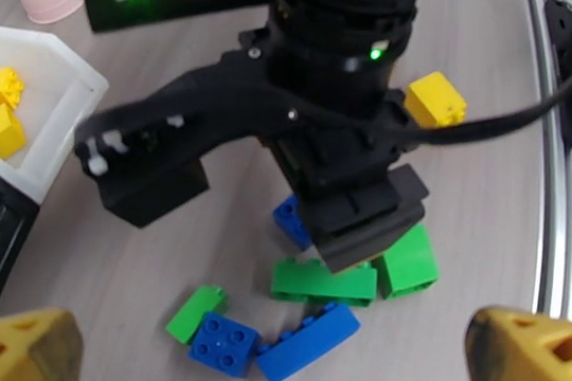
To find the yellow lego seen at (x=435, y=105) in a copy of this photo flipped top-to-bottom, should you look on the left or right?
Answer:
Right.
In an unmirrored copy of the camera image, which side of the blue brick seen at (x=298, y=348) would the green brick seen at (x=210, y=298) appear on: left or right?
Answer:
Left.
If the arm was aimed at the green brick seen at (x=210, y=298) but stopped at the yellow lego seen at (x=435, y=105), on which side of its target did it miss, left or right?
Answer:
Right.
